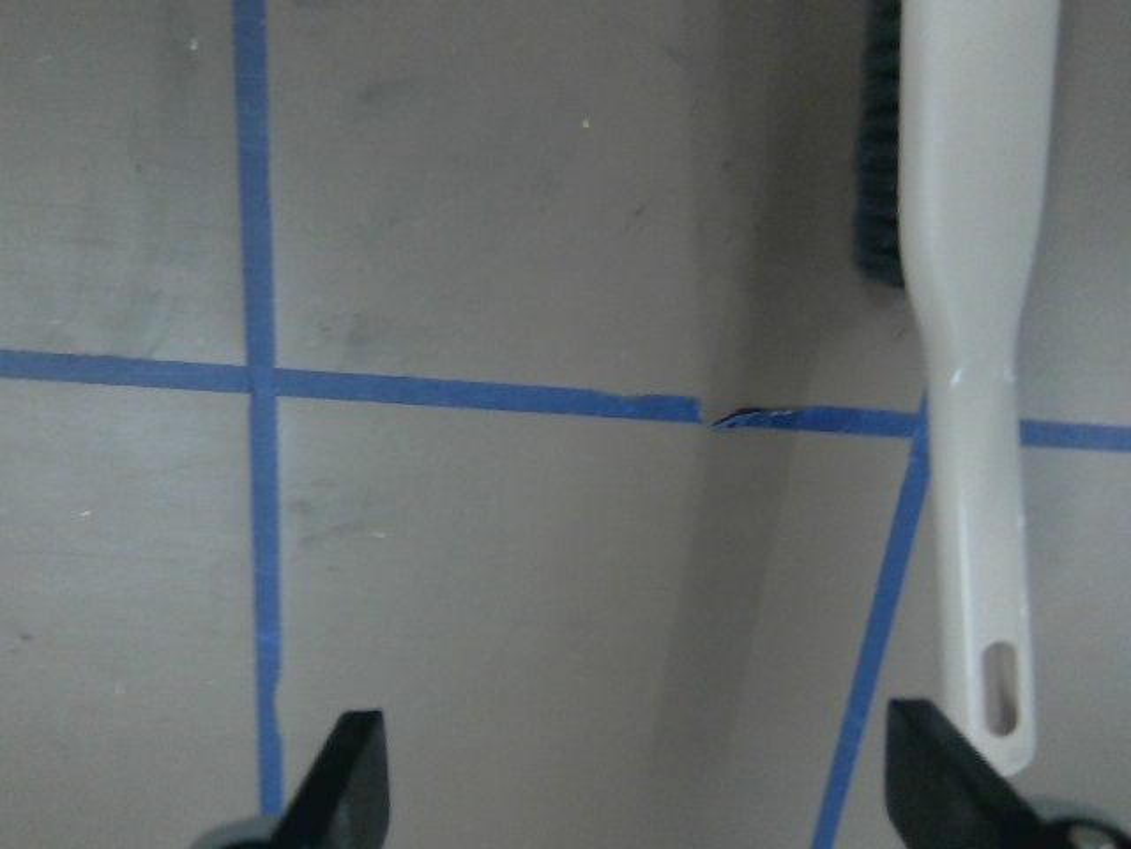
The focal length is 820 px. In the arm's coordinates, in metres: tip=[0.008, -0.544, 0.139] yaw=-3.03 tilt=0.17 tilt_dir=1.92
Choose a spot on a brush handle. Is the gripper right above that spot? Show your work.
Brush handle: at (976, 57)
Spot straight below the gripper: (588, 480)
Offset right in the picture ≈ 0.098 m
Offset up in the picture ≈ 0.132 m
Picture right, in the arm's axes = (cos(yaw), sin(yaw)) = (cos(-3.03), sin(-3.03)) = (-0.994, -0.111)
Picture up, in the arm's axes = (-sin(yaw), cos(yaw)) = (0.111, -0.994)
Move = offset right · picture right + offset up · picture up = 0.098 · (-0.994, -0.111) + 0.132 · (0.111, -0.994) = (-0.083, -0.142) m
New position = tip + move = (0.008, -0.544) + (-0.083, -0.142) = (-0.075, -0.686) m
Length of the move = √((-0.083)² + (-0.142)²) = 0.164 m
Lined up (within 0.02 m)? 0.164 ≥ 0.02, so no
